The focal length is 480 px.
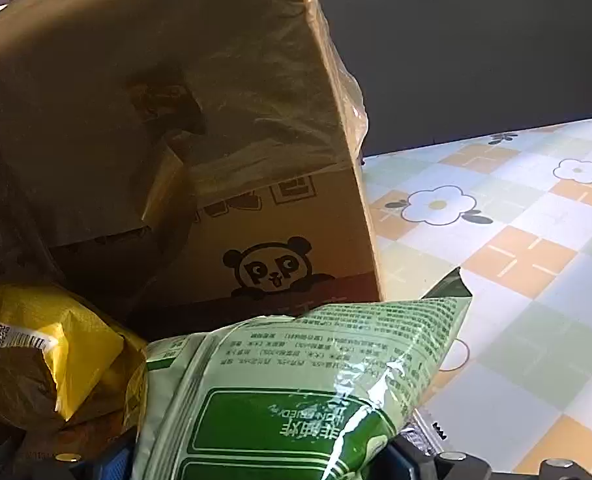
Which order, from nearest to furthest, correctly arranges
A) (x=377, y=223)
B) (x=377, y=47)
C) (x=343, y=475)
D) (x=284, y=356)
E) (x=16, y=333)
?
(x=343, y=475) < (x=284, y=356) < (x=16, y=333) < (x=377, y=223) < (x=377, y=47)

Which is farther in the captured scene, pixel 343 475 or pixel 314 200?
pixel 314 200

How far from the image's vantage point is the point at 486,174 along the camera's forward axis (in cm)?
37.5

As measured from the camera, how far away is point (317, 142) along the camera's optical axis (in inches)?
8.49

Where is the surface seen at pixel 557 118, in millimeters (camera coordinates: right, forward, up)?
(897, 1477, 445)

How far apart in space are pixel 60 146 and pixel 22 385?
0.12 meters

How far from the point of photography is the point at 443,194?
366 millimetres

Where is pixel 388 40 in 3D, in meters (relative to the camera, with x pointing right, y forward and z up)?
(0.282, 1.371, 0.609)

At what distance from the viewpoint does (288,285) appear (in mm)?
261

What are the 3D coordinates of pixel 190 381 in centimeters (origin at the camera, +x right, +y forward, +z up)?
(-2.8, 12.2, -3.7)

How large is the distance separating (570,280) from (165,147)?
231 millimetres

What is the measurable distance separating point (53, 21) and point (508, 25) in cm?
149.5

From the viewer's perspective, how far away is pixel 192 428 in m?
0.11

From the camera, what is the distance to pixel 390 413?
11.1cm

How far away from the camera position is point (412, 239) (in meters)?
0.33

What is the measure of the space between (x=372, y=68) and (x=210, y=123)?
4.359 ft

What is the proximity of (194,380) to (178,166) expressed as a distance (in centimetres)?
12.5

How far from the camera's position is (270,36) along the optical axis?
0.619 feet

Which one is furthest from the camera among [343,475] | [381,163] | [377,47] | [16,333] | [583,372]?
[377,47]

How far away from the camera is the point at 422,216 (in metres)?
0.35

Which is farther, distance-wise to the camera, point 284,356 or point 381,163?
point 381,163

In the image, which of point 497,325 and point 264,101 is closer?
point 264,101

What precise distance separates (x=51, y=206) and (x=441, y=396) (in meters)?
0.22
